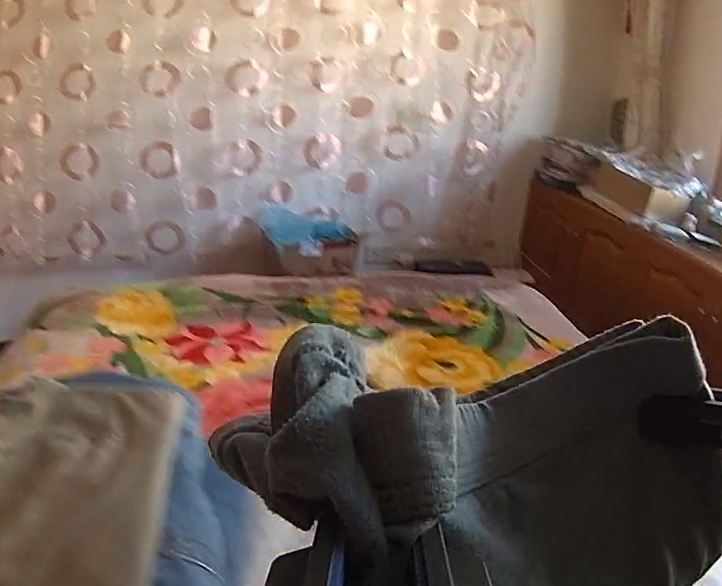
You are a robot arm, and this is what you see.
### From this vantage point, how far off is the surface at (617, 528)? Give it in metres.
0.143 m.

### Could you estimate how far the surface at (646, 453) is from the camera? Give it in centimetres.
15.4 cm.

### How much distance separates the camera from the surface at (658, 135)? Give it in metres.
1.887 m.

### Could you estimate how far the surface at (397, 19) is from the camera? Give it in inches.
70.6 in.

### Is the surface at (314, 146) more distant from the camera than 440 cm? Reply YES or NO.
NO.

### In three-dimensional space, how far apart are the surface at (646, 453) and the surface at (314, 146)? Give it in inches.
75.0 in.

